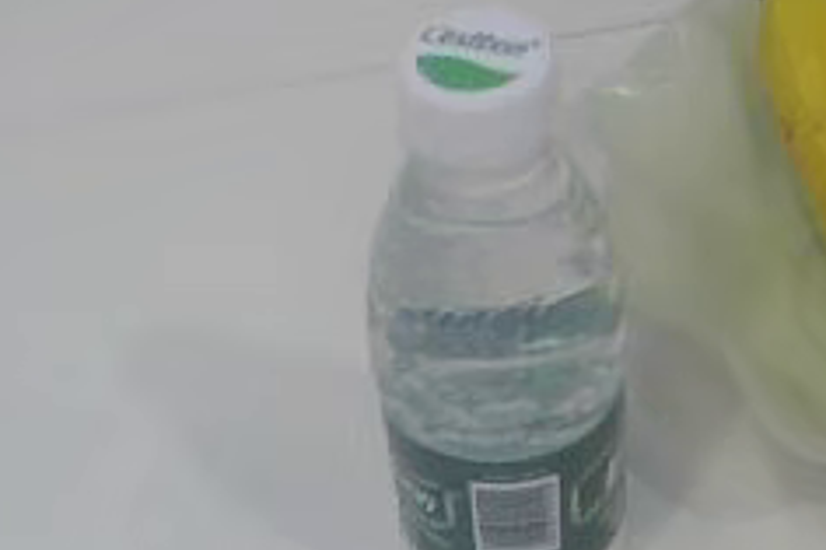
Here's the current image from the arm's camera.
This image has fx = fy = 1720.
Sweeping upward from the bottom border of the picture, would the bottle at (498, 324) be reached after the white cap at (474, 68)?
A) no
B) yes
A
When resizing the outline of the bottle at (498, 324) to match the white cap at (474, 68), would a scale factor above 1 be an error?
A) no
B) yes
B
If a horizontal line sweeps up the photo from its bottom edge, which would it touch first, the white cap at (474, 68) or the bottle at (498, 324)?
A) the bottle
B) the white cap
A
